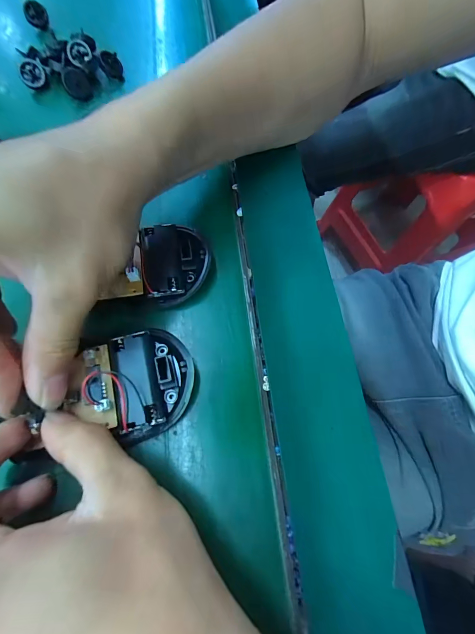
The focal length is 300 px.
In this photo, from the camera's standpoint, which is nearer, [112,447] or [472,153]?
[112,447]

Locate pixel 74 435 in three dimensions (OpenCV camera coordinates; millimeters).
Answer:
(-71, 51, 129)

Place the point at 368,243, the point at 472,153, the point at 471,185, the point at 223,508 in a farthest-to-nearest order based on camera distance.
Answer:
the point at 368,243
the point at 471,185
the point at 472,153
the point at 223,508

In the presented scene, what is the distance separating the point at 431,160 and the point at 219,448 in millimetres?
696

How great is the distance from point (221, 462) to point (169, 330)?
0.258 ft

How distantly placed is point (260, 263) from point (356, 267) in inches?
41.60

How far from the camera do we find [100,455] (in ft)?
0.397

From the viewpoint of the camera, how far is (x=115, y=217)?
123 millimetres

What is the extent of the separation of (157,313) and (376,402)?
0.969 ft

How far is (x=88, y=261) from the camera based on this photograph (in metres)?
0.121

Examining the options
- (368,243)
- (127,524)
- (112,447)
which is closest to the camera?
(127,524)

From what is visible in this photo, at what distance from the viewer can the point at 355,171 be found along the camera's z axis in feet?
2.031

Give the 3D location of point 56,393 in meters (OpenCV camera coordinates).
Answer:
(-0.083, 0.035, 0.135)

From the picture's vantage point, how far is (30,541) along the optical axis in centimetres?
9.1

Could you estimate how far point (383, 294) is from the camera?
0.403 meters

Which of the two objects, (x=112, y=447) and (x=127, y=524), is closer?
(x=127, y=524)

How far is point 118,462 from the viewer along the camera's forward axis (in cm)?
11.9

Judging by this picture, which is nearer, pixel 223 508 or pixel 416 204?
pixel 223 508

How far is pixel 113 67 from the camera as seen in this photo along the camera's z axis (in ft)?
0.833

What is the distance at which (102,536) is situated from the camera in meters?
0.095

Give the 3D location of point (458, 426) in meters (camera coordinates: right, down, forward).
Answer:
(0.237, 0.117, 0.317)

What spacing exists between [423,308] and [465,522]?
24.0 centimetres

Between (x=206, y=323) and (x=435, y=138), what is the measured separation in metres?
0.636
